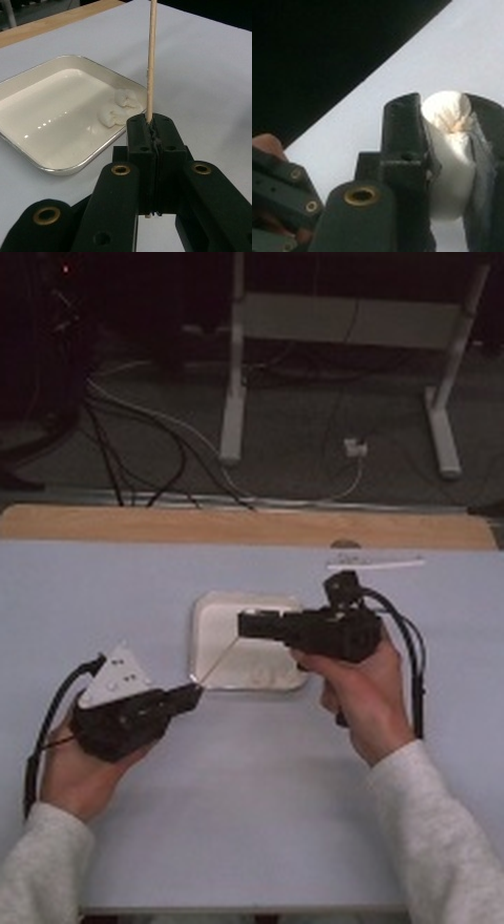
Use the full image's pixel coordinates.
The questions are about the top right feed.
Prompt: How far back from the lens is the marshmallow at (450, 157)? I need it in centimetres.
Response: 9.4 cm or so.

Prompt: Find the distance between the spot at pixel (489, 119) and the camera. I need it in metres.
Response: Looks like 0.094 m.

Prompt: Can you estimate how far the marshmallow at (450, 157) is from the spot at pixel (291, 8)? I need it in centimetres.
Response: I get 104.8 cm.

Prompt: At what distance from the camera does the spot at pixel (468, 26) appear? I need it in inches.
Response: Roughly 18.2 in from the viewpoint.

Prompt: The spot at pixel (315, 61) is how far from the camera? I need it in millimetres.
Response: Maybe 1149 mm.

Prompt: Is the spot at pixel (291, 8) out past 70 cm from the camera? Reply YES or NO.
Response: YES.

